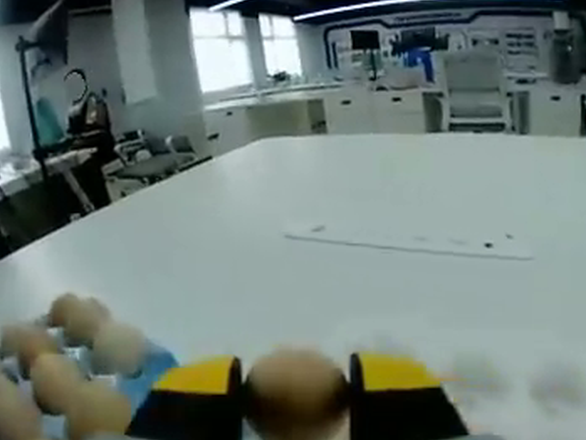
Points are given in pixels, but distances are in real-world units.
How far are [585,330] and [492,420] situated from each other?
0.446 ft

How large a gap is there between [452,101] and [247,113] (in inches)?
70.85

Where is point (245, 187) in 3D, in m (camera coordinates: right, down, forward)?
(-0.089, -0.062, 0.663)

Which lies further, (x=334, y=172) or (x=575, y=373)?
(x=334, y=172)

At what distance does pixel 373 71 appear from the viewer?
5367 mm

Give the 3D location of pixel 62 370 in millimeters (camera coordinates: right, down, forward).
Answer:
(-141, 96, 170)

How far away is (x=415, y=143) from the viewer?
2.627ft

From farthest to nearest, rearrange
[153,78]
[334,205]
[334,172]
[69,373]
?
[153,78] → [334,172] → [334,205] → [69,373]

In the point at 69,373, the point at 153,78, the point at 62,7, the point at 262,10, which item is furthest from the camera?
the point at 262,10

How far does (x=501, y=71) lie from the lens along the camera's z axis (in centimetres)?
186.7

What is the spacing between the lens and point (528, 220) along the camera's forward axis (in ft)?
1.19

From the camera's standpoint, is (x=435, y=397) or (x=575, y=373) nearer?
(x=435, y=397)

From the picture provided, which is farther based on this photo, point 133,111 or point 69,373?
point 133,111

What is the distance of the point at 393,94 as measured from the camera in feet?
7.71

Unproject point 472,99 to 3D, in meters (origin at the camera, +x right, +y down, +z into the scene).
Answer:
(1.212, -0.789, 2.052)

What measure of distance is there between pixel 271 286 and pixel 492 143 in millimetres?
660

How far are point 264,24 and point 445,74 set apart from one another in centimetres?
466.4

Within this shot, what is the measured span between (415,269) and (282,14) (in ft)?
22.29

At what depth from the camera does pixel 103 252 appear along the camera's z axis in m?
0.46

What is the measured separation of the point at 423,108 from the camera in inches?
89.86

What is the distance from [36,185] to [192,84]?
2.99 meters

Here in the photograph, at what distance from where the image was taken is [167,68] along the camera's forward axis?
385.8cm

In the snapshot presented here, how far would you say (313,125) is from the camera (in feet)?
12.27
